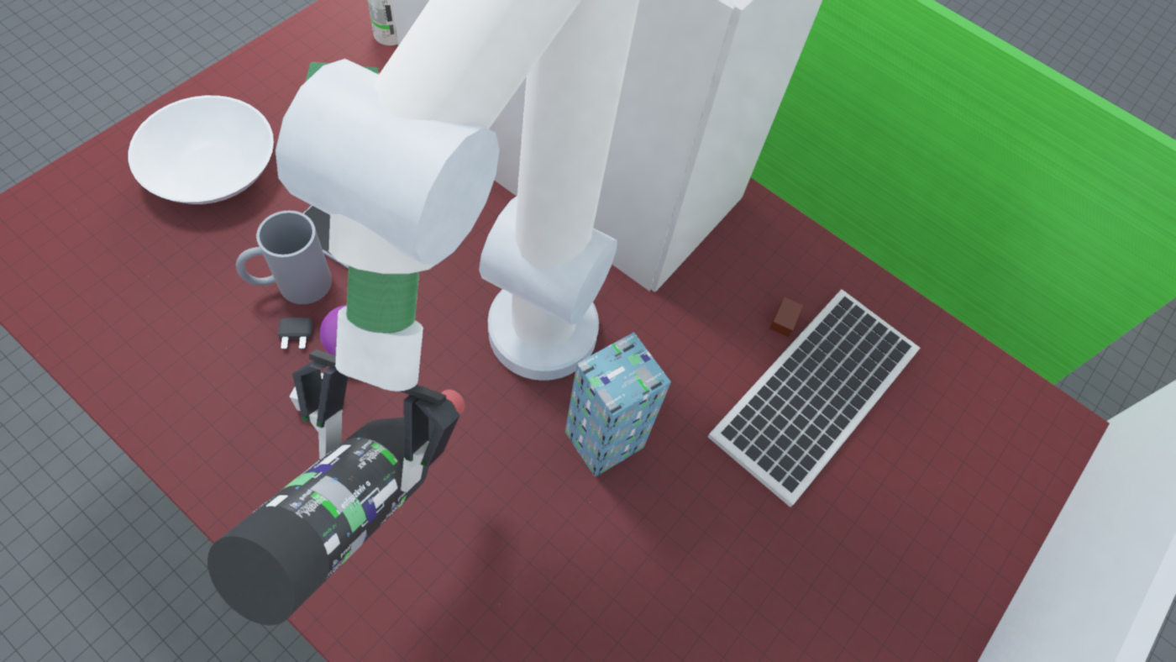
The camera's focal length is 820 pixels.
Can you estimate how far the bowl @ (201,149) is from the keyboard @ (813,396), in cm? Digits only. -> 91.8
Looking at this photo, is the box @ (615,403) farther from the camera than pixel (1005,597)? True or false? -> false
Depth of the keyboard @ (813,396) from the viewer, in cm? Digits only. -> 106.3
Figure out whether the block @ (786,317) or pixel (605,102) is nearer the camera. -> pixel (605,102)
How far away from the viewer does the bowl @ (201,149) sit, in cm? Digits only. -> 117.6
